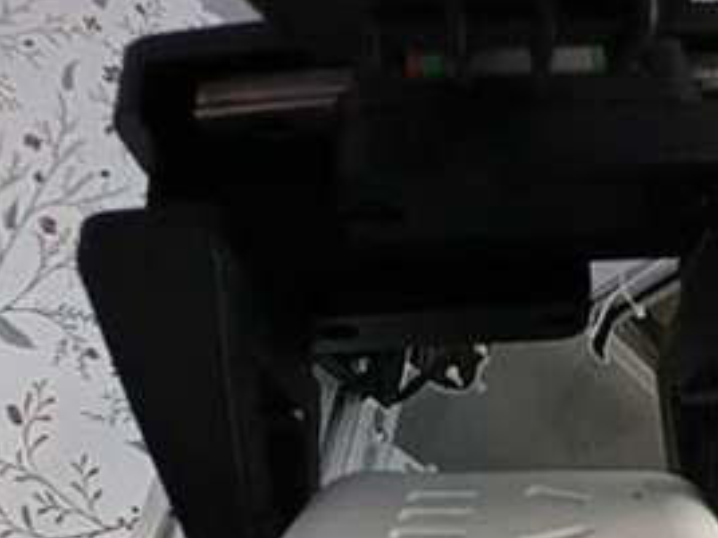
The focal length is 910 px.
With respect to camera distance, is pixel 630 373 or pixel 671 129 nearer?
pixel 671 129

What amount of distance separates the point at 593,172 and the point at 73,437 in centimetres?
37.4

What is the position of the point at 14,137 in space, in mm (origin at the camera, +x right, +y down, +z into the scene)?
(-200, -77, 504)

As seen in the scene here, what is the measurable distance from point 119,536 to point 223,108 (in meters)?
0.34

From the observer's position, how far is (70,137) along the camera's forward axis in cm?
53.3

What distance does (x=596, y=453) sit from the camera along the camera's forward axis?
2.448ft

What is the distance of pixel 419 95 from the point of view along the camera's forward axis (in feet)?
0.37

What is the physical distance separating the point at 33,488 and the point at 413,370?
0.31 metres

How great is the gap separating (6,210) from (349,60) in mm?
407

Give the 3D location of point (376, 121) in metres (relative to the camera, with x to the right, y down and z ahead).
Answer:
(0.002, -0.018, 0.113)

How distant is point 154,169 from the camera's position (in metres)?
0.12

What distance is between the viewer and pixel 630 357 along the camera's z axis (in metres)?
0.89

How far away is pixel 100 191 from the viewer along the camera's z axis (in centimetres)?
52.8

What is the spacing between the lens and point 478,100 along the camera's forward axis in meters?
0.11

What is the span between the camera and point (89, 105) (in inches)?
21.98

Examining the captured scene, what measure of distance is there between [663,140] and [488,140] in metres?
0.02

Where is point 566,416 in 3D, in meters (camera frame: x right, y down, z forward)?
(0.174, 0.123, 0.745)

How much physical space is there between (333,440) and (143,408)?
0.44 meters

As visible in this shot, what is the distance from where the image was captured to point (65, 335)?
45.7 cm
